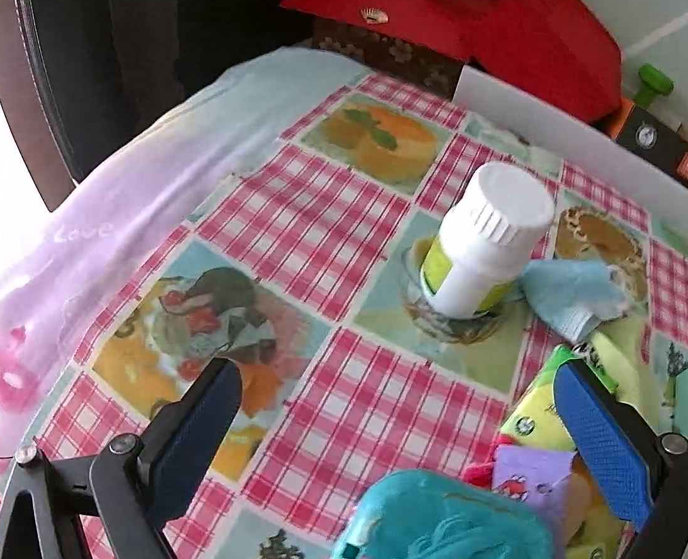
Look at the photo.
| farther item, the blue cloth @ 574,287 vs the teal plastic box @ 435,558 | The blue cloth. |
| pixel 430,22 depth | 43.2 centimeters. |
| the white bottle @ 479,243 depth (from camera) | 19.5 centimeters. |
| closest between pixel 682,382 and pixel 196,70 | Pixel 682,382. |
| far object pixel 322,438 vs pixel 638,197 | Pixel 638,197. |
